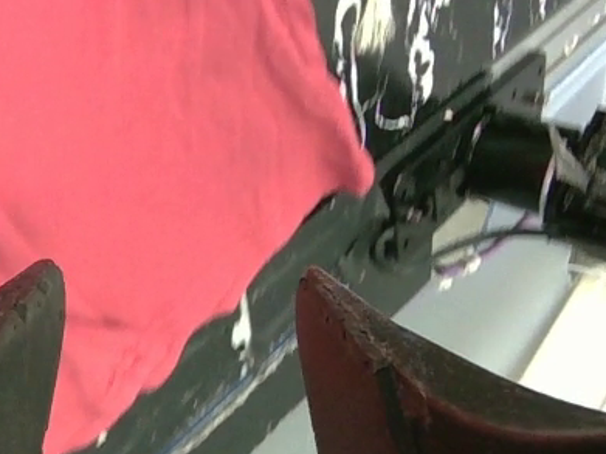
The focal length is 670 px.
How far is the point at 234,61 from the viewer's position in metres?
0.280

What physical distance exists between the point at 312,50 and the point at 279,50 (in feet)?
0.073

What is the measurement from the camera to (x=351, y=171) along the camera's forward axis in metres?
0.347

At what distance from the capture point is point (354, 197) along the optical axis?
0.401m

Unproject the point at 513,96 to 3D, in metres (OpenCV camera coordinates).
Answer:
(0.149, -0.094, 0.509)

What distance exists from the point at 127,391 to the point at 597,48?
531 mm

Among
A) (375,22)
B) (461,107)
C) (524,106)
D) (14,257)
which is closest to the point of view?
(14,257)

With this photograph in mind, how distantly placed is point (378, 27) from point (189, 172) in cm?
14.3

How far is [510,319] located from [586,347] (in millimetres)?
141

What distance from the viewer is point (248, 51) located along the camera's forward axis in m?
0.285

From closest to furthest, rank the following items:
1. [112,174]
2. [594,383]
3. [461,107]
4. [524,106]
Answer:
[112,174], [461,107], [524,106], [594,383]

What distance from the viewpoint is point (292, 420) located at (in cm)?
42.6

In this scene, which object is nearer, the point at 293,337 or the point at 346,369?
the point at 346,369

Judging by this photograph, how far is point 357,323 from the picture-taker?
0.110 meters

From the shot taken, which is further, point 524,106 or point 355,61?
point 524,106

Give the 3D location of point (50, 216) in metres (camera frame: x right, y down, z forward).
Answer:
(-0.091, -0.004, 0.231)

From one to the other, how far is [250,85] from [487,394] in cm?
22.9

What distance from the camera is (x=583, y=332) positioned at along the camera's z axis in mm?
798

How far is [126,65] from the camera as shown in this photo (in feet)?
0.777

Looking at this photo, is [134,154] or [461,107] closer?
[134,154]

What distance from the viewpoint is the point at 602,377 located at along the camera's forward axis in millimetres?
766

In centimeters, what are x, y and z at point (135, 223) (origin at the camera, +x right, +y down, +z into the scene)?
(-6.8, -0.1, 26.6)

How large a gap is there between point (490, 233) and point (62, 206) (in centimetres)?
36.2
